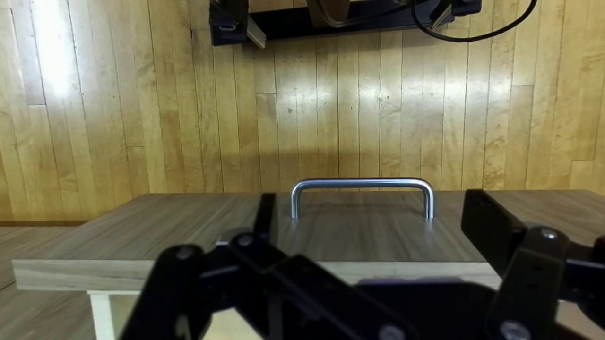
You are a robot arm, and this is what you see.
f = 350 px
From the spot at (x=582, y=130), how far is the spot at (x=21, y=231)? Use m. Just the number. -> 1.538
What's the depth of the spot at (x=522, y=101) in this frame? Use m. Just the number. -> 0.942
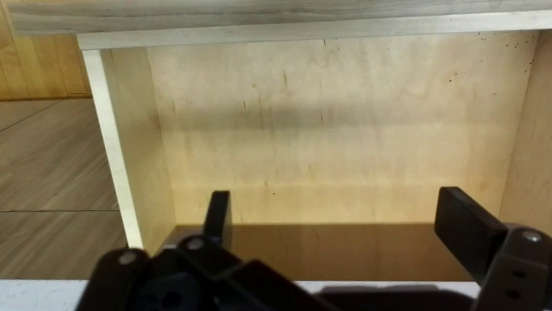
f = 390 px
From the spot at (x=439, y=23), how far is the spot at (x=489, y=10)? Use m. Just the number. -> 0.027
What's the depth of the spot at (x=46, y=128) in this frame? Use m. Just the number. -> 0.763
